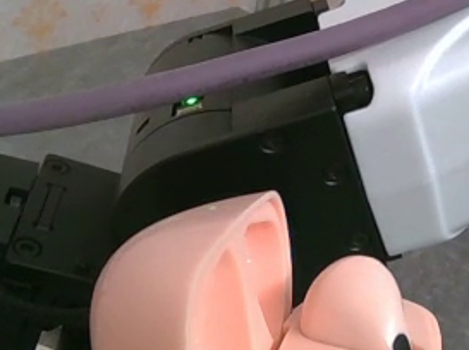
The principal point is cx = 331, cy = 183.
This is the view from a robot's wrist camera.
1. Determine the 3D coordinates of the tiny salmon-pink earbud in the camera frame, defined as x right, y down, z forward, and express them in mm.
(3, 15, 82)
